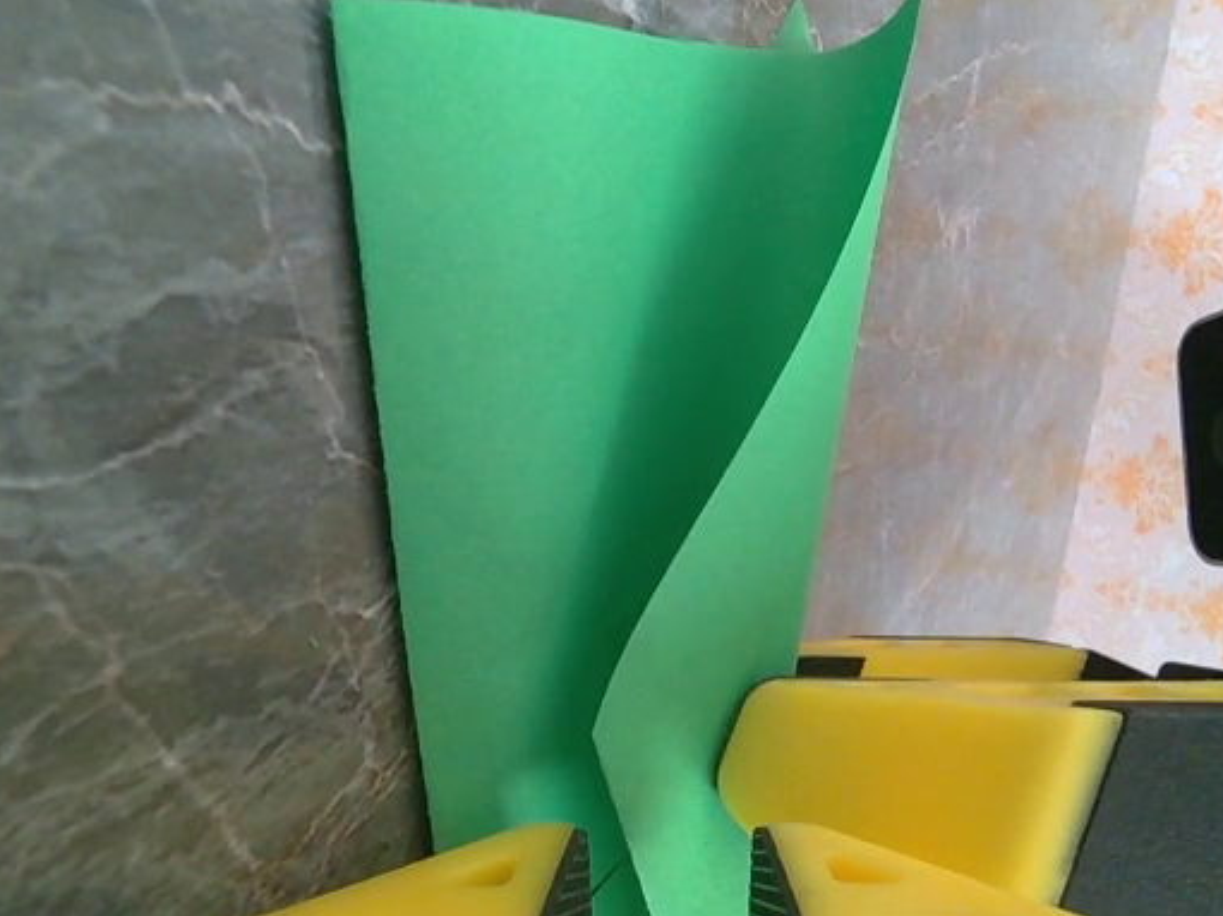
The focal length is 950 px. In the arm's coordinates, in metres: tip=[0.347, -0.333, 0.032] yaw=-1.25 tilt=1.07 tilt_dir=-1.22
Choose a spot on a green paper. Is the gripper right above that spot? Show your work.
Green paper: at (617, 226)
Going straight down, the gripper lands at: (621, 847)
Offset right in the image ~ 0.017 m
Offset up in the image ~ 0.059 m
Image right, in the arm's axes = (cos(yaw), sin(yaw)) = (cos(-1.25), sin(-1.25)) = (0.315, -0.949)
Image up, in the arm's axes = (-sin(yaw), cos(yaw)) = (0.949, 0.315)
Move = offset right * image right + offset up * image up = 0.017 * (0.315, -0.949) + 0.059 * (0.949, 0.315) = (0.061, 0.002) m
New position = tip + move = (0.347, -0.333) + (0.061, 0.002) = (0.408, -0.331) m
Length of the move = sqrt(0.061**2 + 0.002**2) = 0.061 m
Lined up (within 0.02 m)? 0.061 >= 0.02, so no
